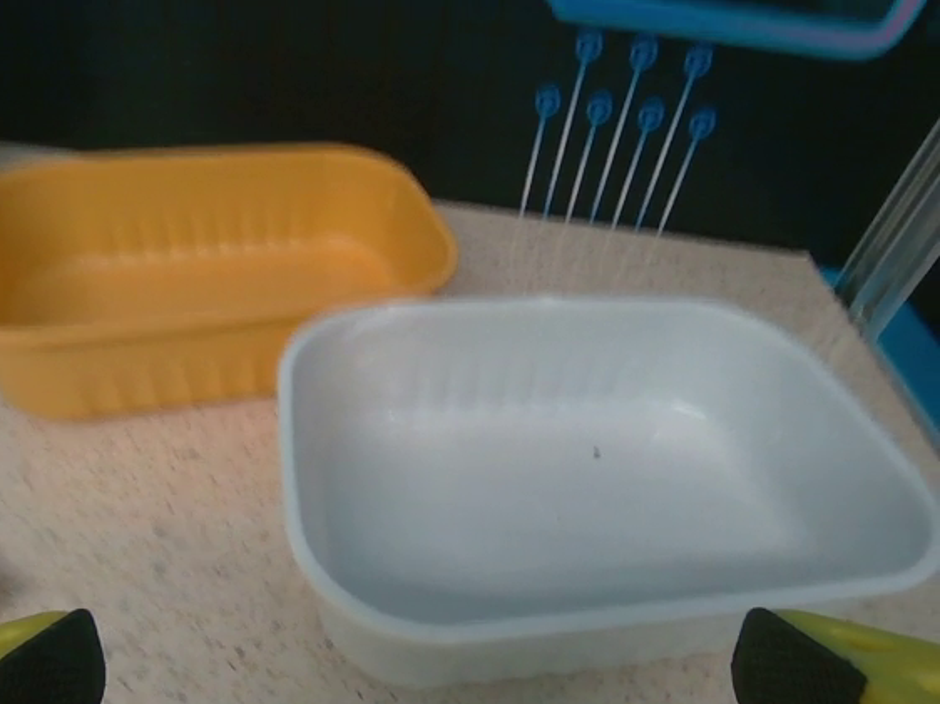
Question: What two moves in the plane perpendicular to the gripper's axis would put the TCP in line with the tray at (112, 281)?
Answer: Left 0.18m / down 0.04m.

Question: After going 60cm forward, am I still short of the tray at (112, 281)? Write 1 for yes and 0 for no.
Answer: 0

